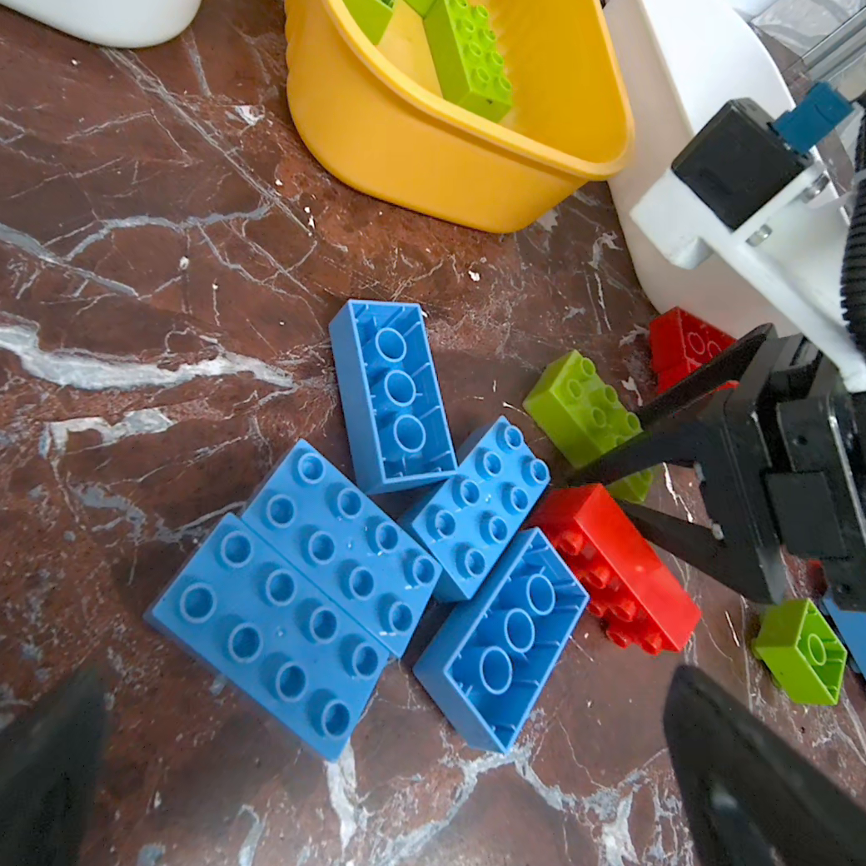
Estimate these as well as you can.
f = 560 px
Q: To come at the red lego seen at <649, 615> from its side facing away from the gripper, should you approach it from its right or left, in the camera's view?
1: right
2: left
A: 1: right
Q: Would it be wrong to say the gripper is to the right of the red lego seen at <649, 615> in the wrist camera image?
1: yes
2: no
A: 1: yes
